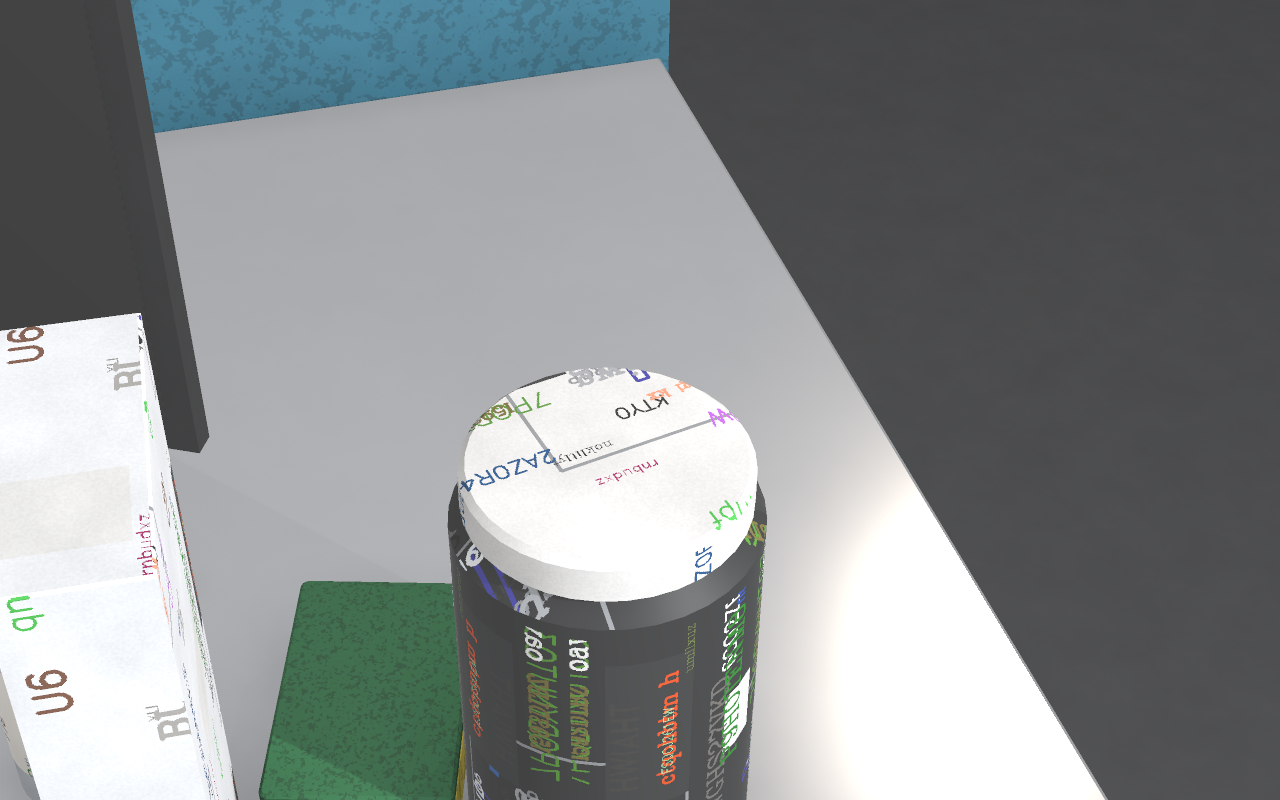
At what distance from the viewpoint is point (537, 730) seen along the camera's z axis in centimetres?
52.9

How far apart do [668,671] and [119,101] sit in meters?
0.21

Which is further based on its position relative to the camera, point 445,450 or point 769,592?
point 445,450

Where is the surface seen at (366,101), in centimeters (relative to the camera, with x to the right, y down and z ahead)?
(-13.6, -14.9, 96.0)

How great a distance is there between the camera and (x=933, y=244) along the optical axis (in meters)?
2.41

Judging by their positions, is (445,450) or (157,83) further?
(157,83)

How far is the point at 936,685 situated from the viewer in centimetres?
65.8

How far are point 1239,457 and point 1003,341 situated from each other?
305 mm

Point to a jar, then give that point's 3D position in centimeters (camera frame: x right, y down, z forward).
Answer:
(607, 591), at (-0.8, 4.9, 49.2)

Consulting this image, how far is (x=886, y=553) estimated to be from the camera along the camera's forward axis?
0.71 metres

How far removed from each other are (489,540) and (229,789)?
137 millimetres

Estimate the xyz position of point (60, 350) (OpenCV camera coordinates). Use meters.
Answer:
(-0.143, -0.012, 0.475)

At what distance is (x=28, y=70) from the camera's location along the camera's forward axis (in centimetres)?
51.5

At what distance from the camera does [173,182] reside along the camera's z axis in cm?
88.4

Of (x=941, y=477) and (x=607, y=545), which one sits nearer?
(x=607, y=545)

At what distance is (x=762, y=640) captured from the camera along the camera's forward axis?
673 mm

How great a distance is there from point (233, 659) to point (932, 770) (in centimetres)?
24.0

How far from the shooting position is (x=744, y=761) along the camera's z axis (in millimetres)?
575
